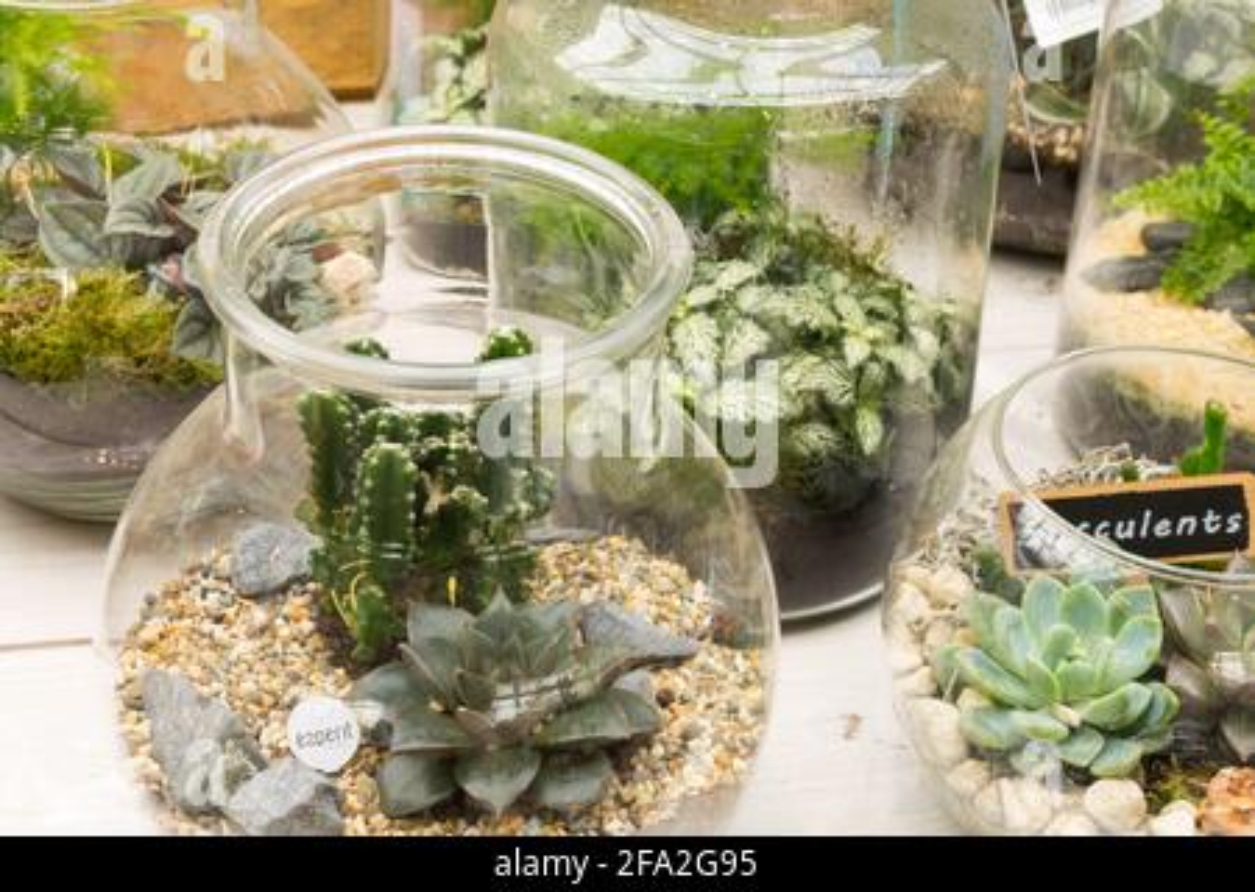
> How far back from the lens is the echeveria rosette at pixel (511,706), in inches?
35.0
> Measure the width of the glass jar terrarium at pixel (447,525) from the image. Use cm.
22.3
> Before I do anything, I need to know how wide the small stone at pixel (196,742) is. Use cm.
2.9
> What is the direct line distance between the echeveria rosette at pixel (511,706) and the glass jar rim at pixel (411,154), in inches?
8.0
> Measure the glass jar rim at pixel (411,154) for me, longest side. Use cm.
15.8
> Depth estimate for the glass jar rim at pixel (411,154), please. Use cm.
98.2
